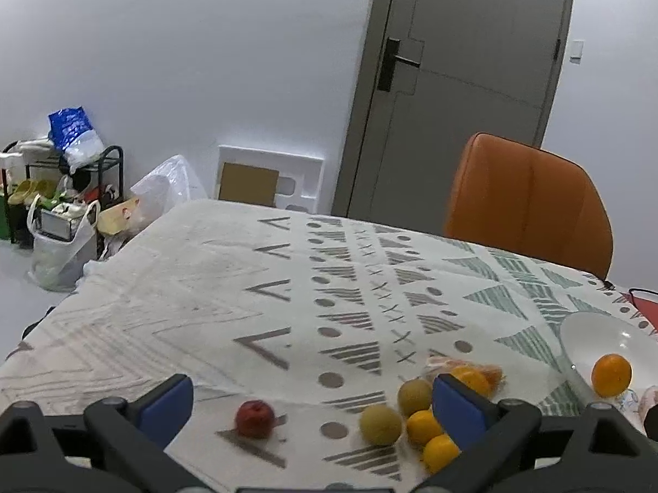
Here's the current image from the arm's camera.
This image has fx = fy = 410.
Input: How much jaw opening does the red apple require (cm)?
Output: 2.5 centimeters
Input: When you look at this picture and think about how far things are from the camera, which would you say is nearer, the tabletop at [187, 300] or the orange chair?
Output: the tabletop
